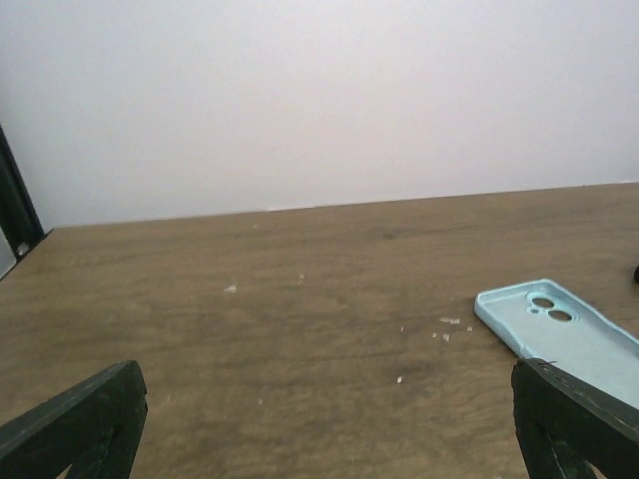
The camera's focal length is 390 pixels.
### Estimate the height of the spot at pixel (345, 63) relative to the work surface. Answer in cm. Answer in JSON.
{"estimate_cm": 16.4}

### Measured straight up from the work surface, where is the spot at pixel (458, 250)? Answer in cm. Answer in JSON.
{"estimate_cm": 0.0}

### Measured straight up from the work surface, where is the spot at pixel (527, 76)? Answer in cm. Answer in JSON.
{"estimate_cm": 14.4}

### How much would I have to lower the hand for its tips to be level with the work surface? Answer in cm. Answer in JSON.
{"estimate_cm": 12.2}

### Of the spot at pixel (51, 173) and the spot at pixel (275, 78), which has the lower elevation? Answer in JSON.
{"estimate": "spot at pixel (51, 173)"}

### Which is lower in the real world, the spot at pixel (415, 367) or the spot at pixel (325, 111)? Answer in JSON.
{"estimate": "spot at pixel (415, 367)"}

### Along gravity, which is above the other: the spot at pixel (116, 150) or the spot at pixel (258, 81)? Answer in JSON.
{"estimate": "spot at pixel (258, 81)"}

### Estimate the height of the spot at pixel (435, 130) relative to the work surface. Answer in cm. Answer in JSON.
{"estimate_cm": 7.9}

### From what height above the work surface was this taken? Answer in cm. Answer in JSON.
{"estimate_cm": 19.8}

